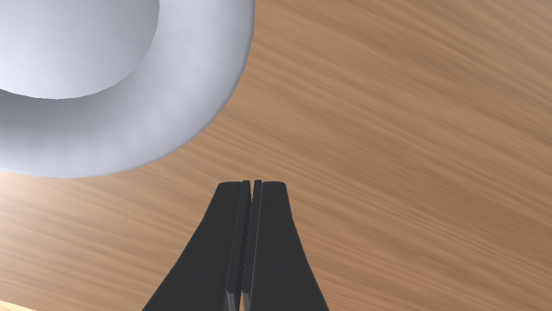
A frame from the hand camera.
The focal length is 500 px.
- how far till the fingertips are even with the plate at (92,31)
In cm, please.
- 20.6 centimetres
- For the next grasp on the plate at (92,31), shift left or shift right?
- left
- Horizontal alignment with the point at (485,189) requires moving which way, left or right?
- right
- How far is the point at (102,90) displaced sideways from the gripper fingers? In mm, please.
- left: 120 millimetres
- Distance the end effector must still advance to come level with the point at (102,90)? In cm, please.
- 20.6 centimetres
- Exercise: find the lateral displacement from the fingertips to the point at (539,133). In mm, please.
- right: 179 millimetres
